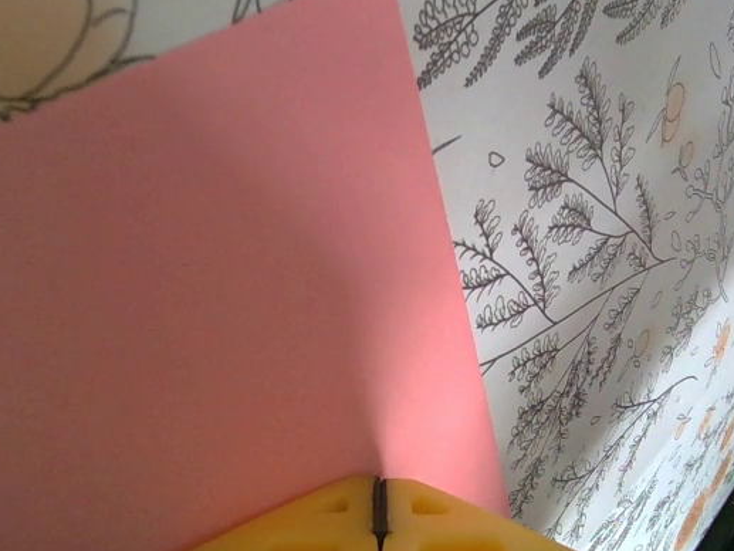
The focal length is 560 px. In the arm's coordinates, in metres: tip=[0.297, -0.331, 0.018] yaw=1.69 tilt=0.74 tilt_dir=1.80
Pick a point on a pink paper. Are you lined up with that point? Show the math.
Pink paper: at (188, 317)
Where the gripper would land, going straight down: (371, 500)
Error right in the image ≈ -0.027 m
Error up in the image ≈ 0.043 m
Image right, in the arm's axes = (cos(yaw), sin(yaw)) = (cos(1.69), sin(1.69)) = (-0.119, 0.993)
Image up, in the arm's axes = (-sin(yaw), cos(yaw)) = (-0.993, -0.119)
Move = error right × image right + error up × image up = -0.027 × (-0.119, 0.993) + 0.043 × (-0.993, -0.119) = (-0.039, -0.032) m
Target = tip + move = (0.297, -0.331) + (-0.039, -0.032) = (0.258, -0.363) m
Distance to move = √((-0.039)² + (-0.032)²) = 0.050 m
Lined up (within 0.02 m)? 0.050 ≥ 0.02, so no
